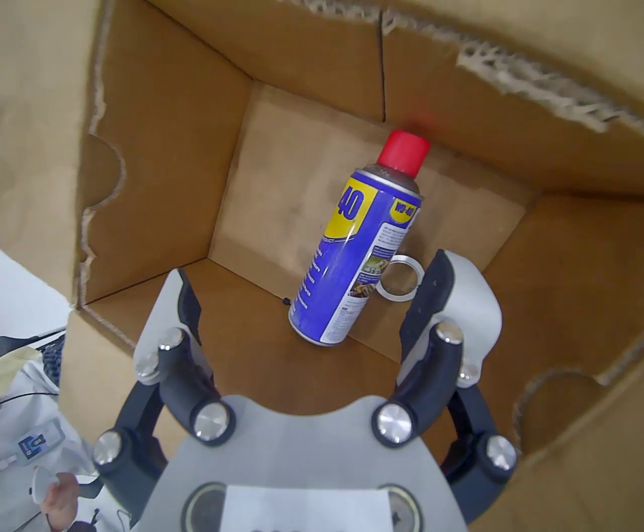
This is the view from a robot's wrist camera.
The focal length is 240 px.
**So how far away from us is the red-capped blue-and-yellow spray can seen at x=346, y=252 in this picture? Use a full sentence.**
The red-capped blue-and-yellow spray can seen at x=346, y=252 appears at a camera distance of 19.2 centimetres.

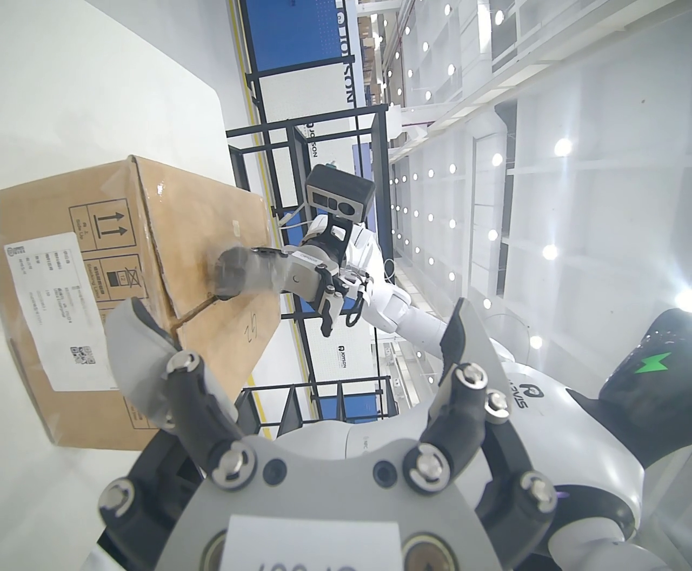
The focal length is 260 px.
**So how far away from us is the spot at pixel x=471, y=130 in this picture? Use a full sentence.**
The spot at pixel x=471, y=130 appears at a camera distance of 512.1 centimetres.

